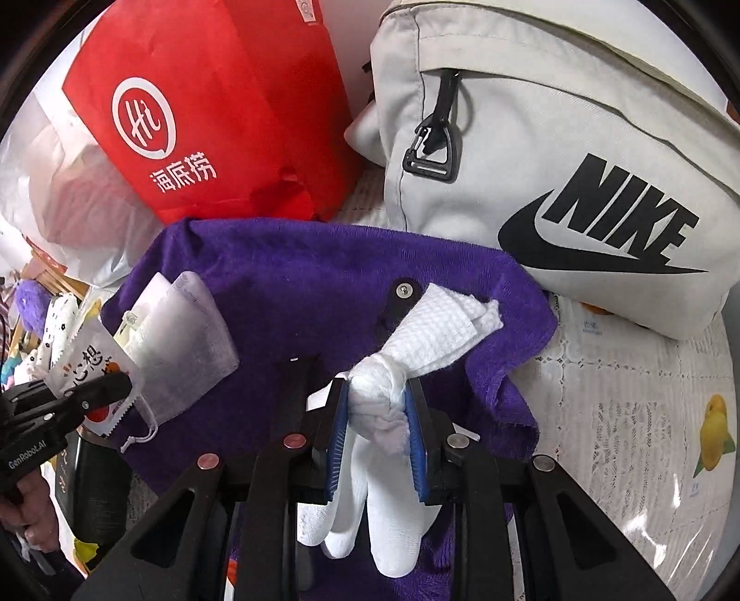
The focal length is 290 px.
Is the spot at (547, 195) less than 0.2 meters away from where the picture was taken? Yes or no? Yes.
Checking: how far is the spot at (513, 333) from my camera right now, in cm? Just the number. 12.5
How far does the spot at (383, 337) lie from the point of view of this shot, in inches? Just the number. 6.8
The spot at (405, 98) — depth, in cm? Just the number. 13.4
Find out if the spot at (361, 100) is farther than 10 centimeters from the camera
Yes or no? Yes.
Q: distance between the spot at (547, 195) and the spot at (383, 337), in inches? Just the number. 4.8
